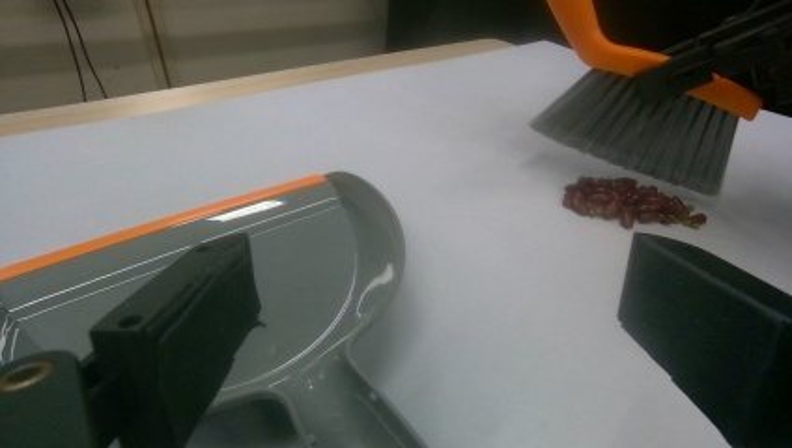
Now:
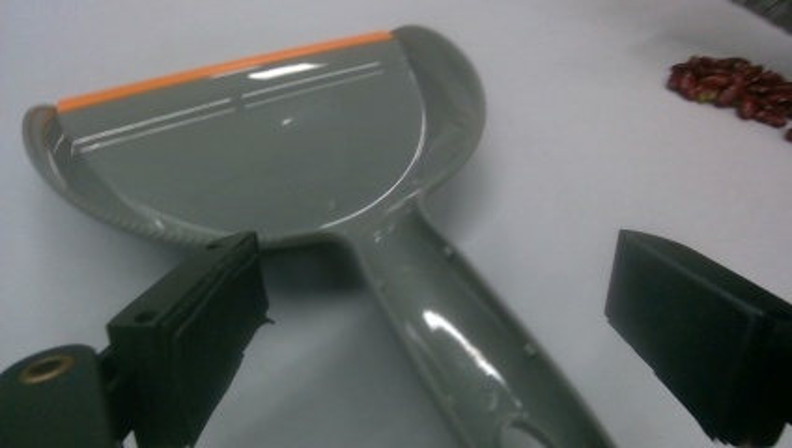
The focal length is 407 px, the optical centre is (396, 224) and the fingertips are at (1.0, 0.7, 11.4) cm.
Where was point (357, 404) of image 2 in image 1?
out of view
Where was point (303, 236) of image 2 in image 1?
[238, 398]
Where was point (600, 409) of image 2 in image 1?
out of view
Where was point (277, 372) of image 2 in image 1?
out of view
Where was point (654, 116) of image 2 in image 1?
[556, 232]
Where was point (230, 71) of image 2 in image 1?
[191, 220]
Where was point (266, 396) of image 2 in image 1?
out of view
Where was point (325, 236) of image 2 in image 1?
[259, 394]
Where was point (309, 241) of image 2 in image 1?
[243, 402]
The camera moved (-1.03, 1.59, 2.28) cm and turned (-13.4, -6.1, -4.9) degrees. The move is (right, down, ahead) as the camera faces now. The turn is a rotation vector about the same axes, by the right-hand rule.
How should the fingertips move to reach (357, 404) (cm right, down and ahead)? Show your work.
In image 1: out of view, so can't triangulate
Depth: about 12.3 cm
Right of the camera = (x - centre x) * depth / focal length = (357 - 396) * 12.3 / 407 = -1.2 cm
Down from the camera = (y - centre y) * depth / focal length = (404 - 224) * 12.3 / 407 = 5.4 cm
From the fingertips = (right, down, depth) - fingertips = (-1.2, 5.4, 12.3) - (1.0, 0.7, 11.4) = (-2.2, 4.7, 0.9) cm
Between the fingers? no
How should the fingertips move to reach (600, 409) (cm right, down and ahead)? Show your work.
In image 1: out of view, so can't triangulate
Depth: about 12.7 cm
Right of the camera = (x - centre x) * depth / focal length = (600 - 396) * 12.7 / 407 = 6.4 cm
Down from the camera = (y - centre y) * depth / focal length = (409 - 224) * 12.7 / 407 = 5.8 cm
From the fingertips = (right, down, depth) - fingertips = (6.4, 5.8, 12.7) - (1.0, 0.7, 11.4) = (5.4, 5.1, 1.3) cm
Between the fingers? no
